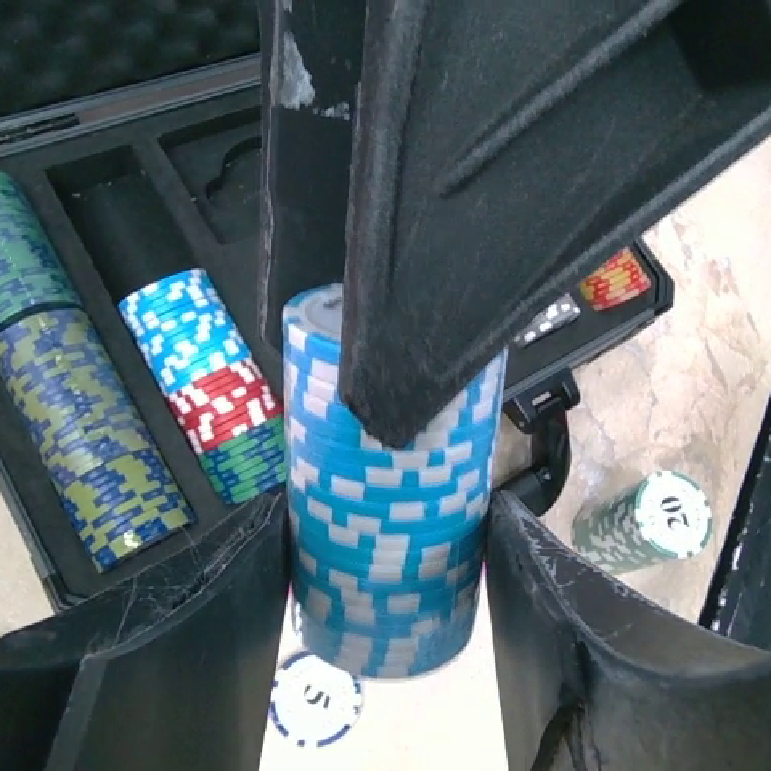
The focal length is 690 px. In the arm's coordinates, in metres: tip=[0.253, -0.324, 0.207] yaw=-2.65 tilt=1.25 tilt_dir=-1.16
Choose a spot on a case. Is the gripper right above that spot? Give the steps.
Case: pixel (93, 95)
Where the gripper would land: (303, 607)
Offset right in the image ~ -0.121 m
Offset up in the image ~ 0.225 m
Image right, in the arm's axes = (cos(yaw), sin(yaw)) = (cos(-2.65), sin(-2.65)) = (-0.882, -0.472)
Image up, in the arm's axes = (-sin(yaw), cos(yaw)) = (0.472, -0.882)
Move = offset right * image right + offset up * image up = -0.121 * (-0.882, -0.472) + 0.225 * (0.472, -0.882) = (0.213, -0.141) m
Goal = tip + move = (0.253, -0.324) + (0.213, -0.141) = (0.466, -0.465) m
Distance to move = sqrt(0.213**2 + (-0.141)**2) = 0.255 m
Lined up (within 0.02 m)? 0.255 >= 0.02, so no
